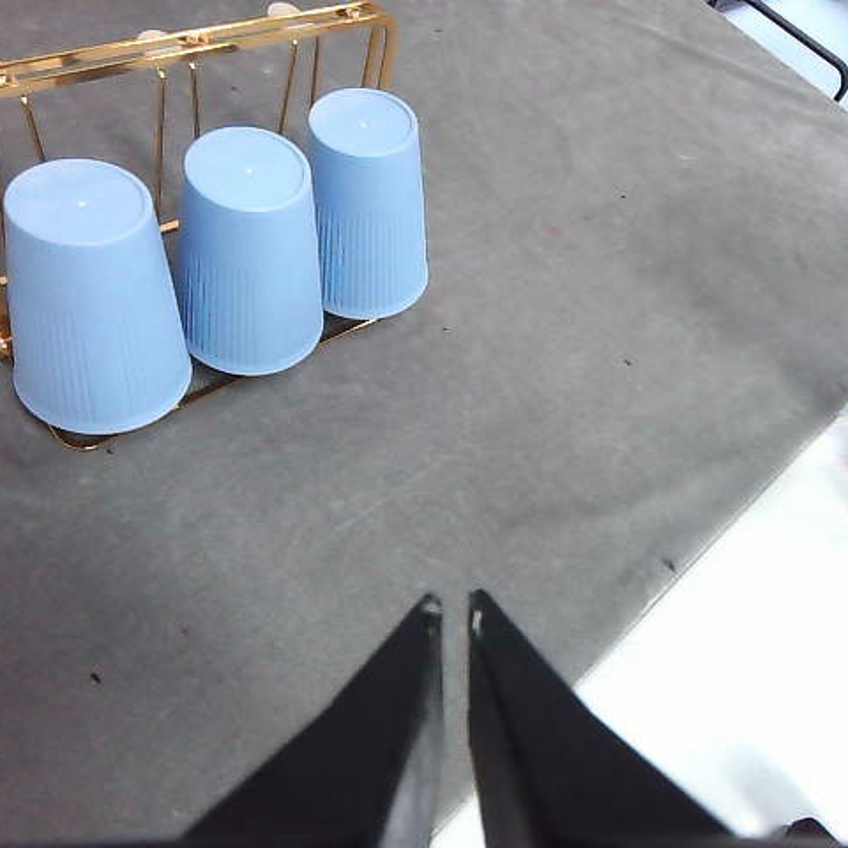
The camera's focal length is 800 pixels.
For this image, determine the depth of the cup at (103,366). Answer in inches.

It's 14.3 in away.

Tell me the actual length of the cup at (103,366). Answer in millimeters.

I'd guess 125 mm.

